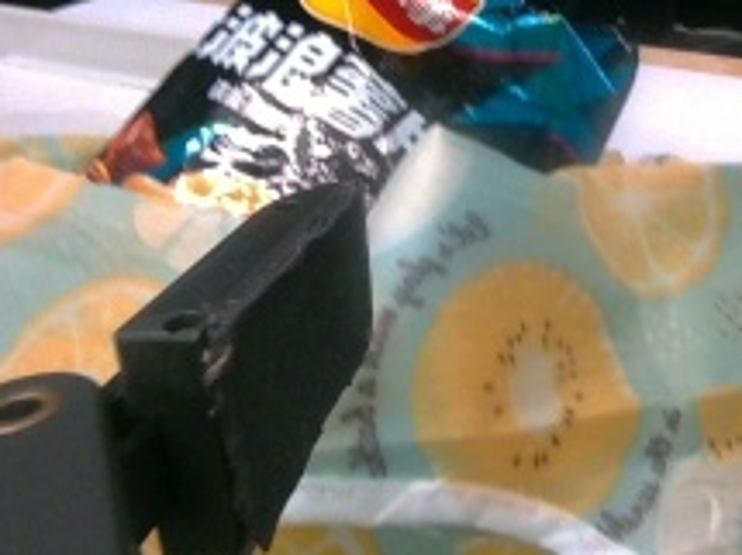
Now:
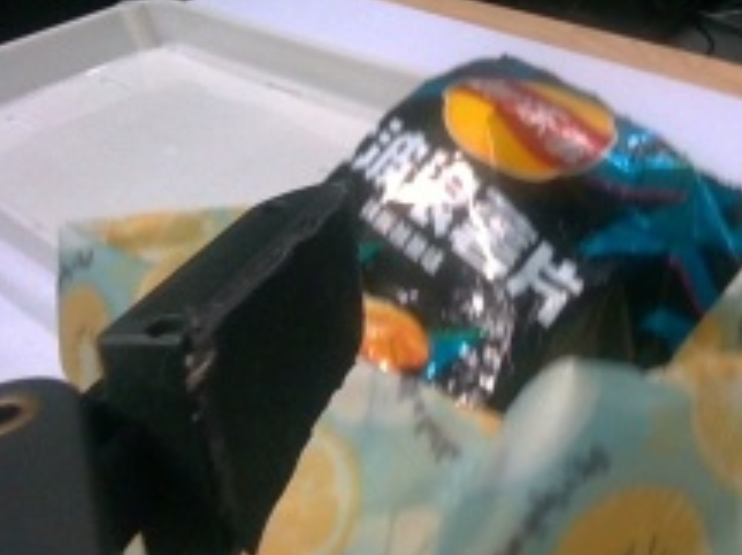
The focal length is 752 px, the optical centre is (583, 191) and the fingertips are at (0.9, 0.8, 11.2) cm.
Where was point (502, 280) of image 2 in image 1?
[369, 139]
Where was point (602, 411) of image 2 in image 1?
[475, 181]
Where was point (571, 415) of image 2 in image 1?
[442, 179]
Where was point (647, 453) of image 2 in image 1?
[530, 224]
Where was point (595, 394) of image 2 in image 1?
[468, 161]
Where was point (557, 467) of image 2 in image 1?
[429, 233]
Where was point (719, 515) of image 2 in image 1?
[619, 311]
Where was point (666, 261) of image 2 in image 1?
[548, 135]
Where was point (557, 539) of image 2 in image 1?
[437, 308]
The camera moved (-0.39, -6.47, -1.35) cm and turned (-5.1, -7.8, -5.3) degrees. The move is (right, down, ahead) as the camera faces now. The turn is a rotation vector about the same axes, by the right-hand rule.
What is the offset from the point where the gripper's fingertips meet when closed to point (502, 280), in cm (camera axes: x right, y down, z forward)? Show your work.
Same point in image 1: (369, 139)
Lens distortion: small
Without the rotation = (369, 139) rotated by (5.1, 7.8, 5.3) degrees = (483, 59)
Shift in y = 59 − 280 = -221 px
Pixels from centre = 59 − 191 = -132 px
Depth = (focal length × move down − pixels from centre × move ahead) / shift = (752 × (-6.47) − (-132) × (-1.35)) / (-221) = (-4865.44 − 178.2) / (-221) = -5043.64 / (-221) = 22.8 cm
Right of the camera = (x − centre x) × depth / focal length = (502 − 583) × 22.8 / 752 = -2.5 cm
Down from the camera = (y − centre y) × depth / focal length = (280 − 191) × 22.8 / 752 = 2.7 cm
Offset = (right, down, depth) − fingertips = (-2.5, 2.7, 22.8) − (0.9, 0.8, 11.2) = (-3.4, 1.9, 11.6) cm
Between the fingers? no
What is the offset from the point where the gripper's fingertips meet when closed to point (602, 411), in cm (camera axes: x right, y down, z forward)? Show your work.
Same point in image 1: (475, 181)
Lens distortion: small
Without the rotation = (475, 181) rotated by (5.1, 7.8, 5.3) degrees = (582, 109)
Shift in y = 109 − 411 = -302 px
Pixels from centre = 109 − 191 = -82 px
Depth = (focal length × move down − pixels from centre × move ahead) / shift = (752 × (-6.47) − (-82) × (-1.35)) / (-302) = (-4865.44 − 110.7) / (-302) = -4976.14 / (-302) = 16.5 cm
Right of the camera = (x − centre x) × depth / focal length = (602 − 583) × 16.5 / 752 = 0.4 cm
Down from the camera = (y − centre y) × depth / focal length = (411 − 191) × 16.5 / 752 = 4.8 cm
Offset = (right, down, depth) − fingertips = (0.4, 4.8, 16.5) − (0.9, 0.8, 11.2) = (-0.5, 4.0, 5.3) cm
Between the fingers? no
